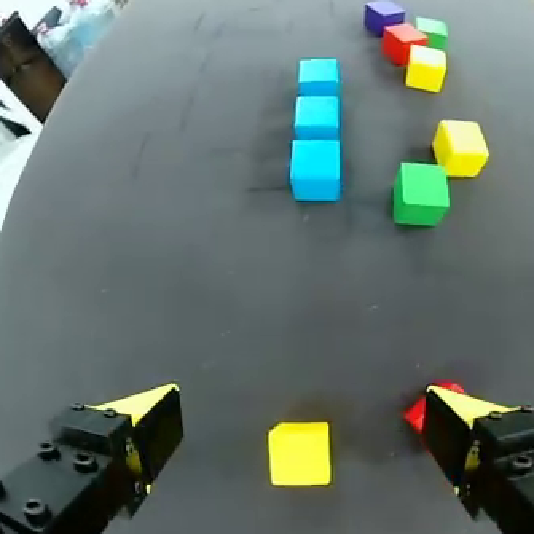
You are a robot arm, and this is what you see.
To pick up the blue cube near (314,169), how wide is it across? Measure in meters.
About 0.03 meters
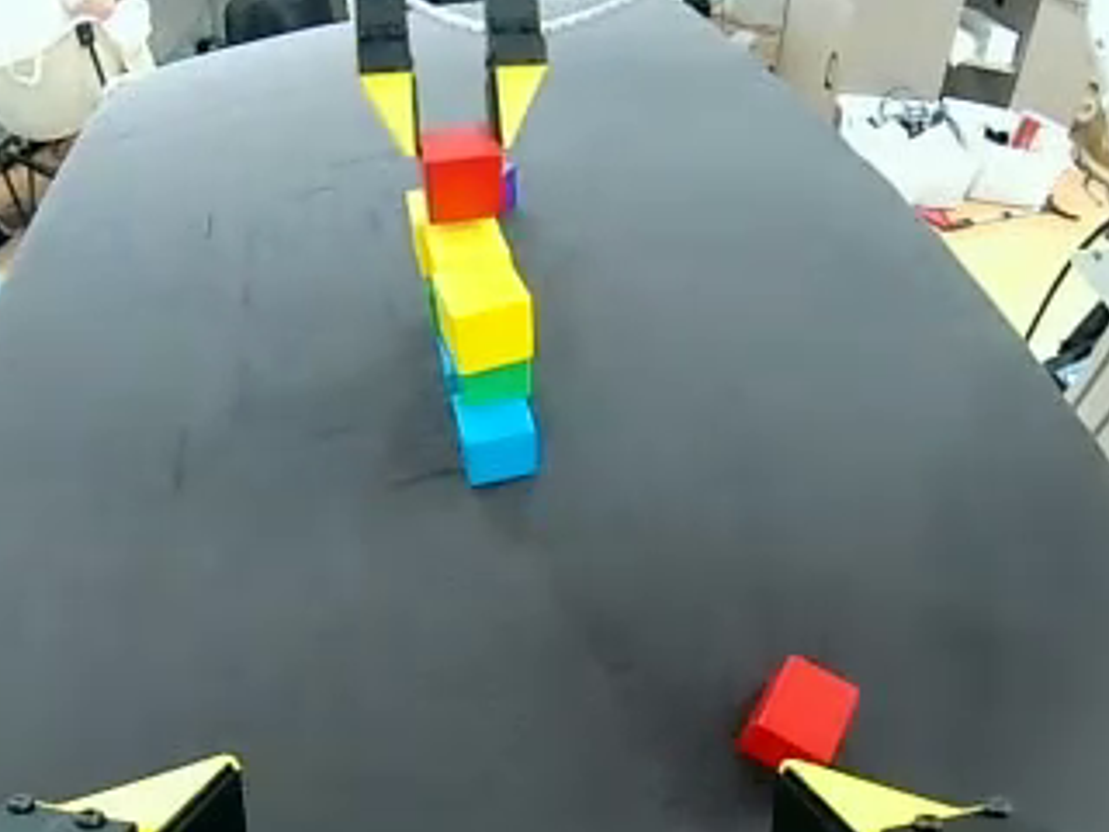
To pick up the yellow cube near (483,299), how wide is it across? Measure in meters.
About 0.03 meters
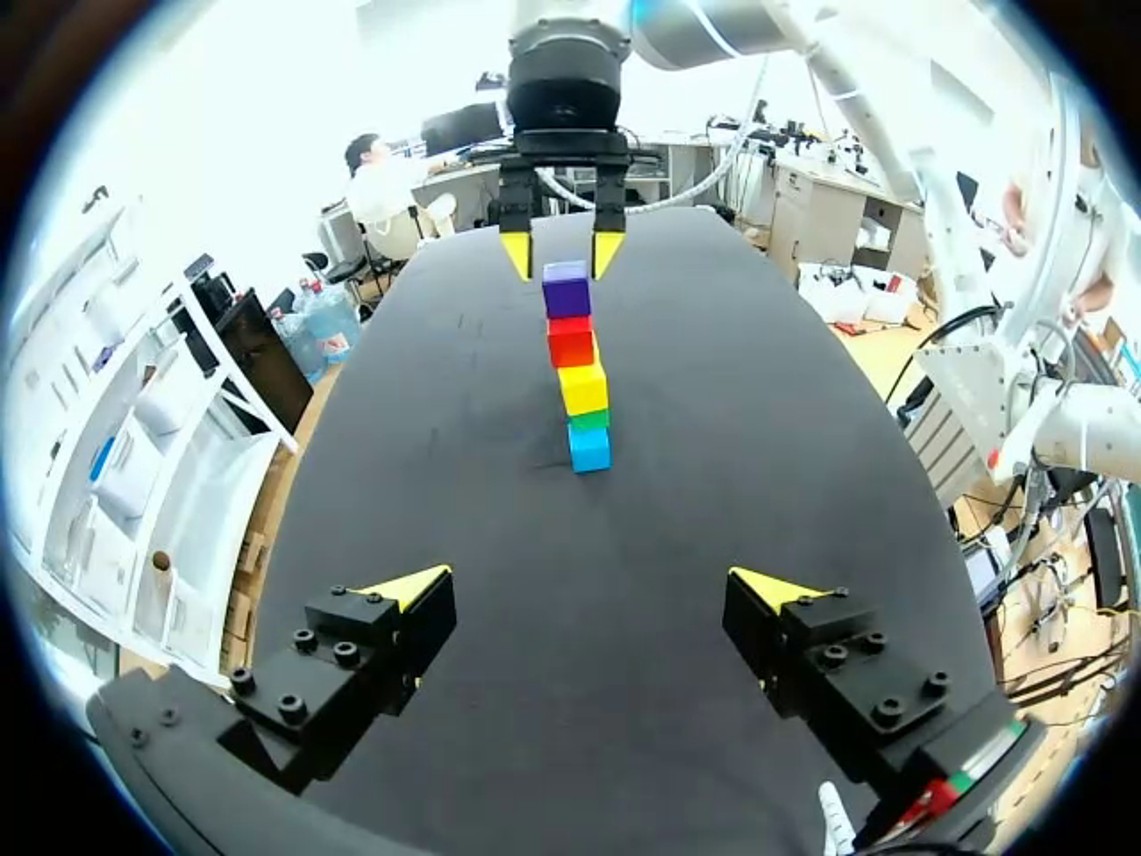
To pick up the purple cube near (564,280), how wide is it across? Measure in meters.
About 0.03 meters
